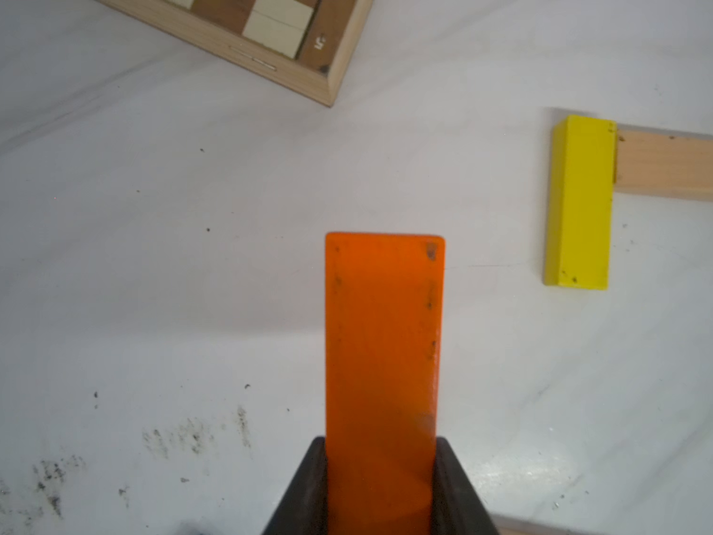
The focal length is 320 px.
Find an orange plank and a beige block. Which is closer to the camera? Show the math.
Orange plank: pixel (385, 271), depth ≈ 7.3 cm
Beige block: pixel (278, 36), depth ≈ 14.9 cm
Depths: 7.3 < 14.9
Closer: orange plank
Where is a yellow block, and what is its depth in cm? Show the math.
Location: (578, 239)
Edges: (575, 287), (585, 117)
Size in pixels = √((585 − 575)² + (287 − 117)²) = 170 px
Actual size ≈ 8.7 cm
Depth = focal length × actual size / size in pixels = 320 × 8.7 / 170 = 16.4 cm
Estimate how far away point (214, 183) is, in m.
0.173
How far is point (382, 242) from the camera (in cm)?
7.2
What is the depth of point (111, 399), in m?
0.166
